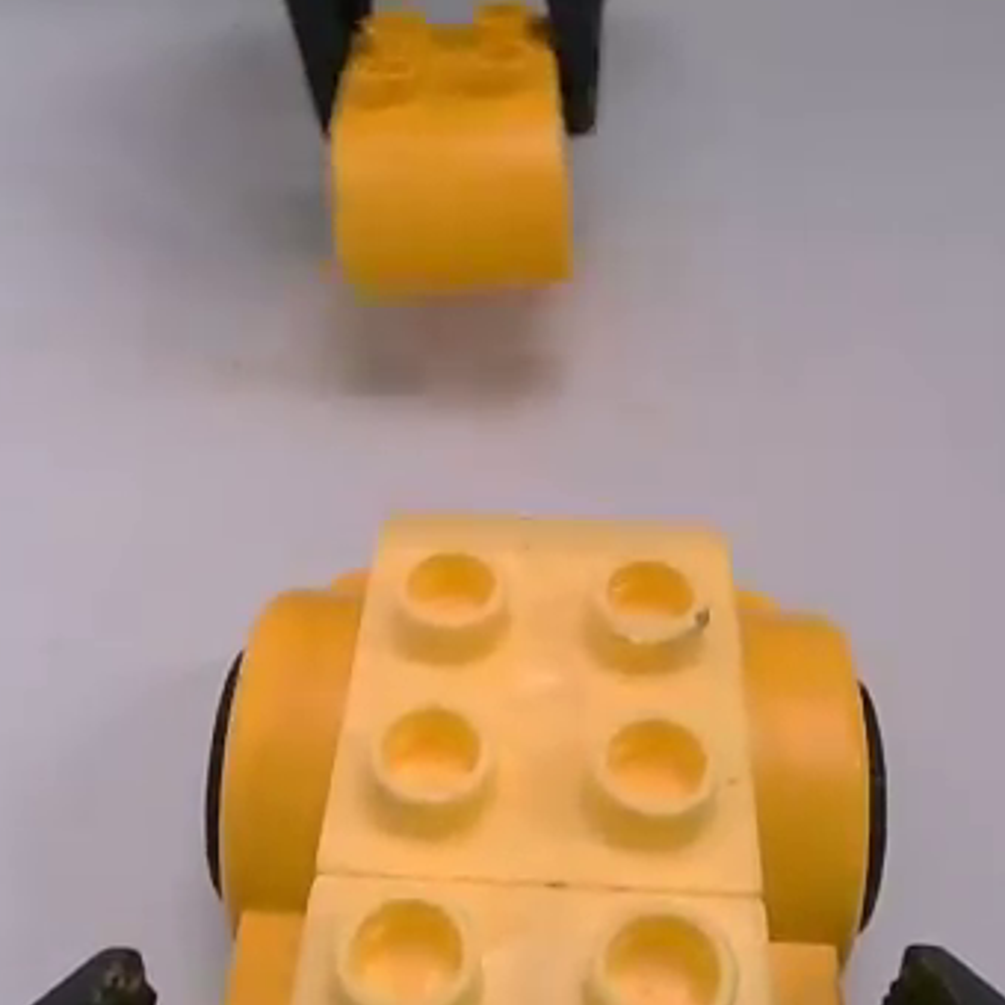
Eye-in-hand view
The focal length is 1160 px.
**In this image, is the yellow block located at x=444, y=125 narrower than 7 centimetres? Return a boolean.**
True

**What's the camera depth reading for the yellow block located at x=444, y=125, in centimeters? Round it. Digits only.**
16

